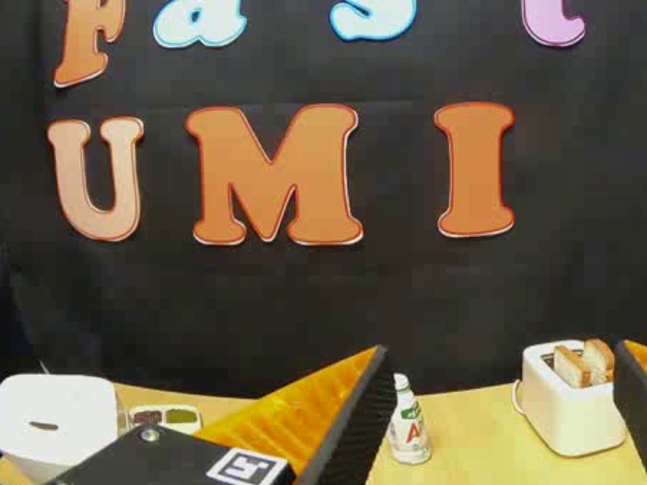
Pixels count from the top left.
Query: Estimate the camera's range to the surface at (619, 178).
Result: The depth is 82.6 centimeters.
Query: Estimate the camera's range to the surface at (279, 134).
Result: The depth is 91.4 centimeters.
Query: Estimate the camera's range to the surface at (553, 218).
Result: The depth is 87.9 centimeters.
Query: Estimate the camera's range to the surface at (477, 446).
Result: The depth is 68.9 centimeters.
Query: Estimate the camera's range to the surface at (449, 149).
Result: The depth is 87.8 centimeters.
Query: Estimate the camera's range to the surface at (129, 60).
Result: The depth is 93.7 centimeters.
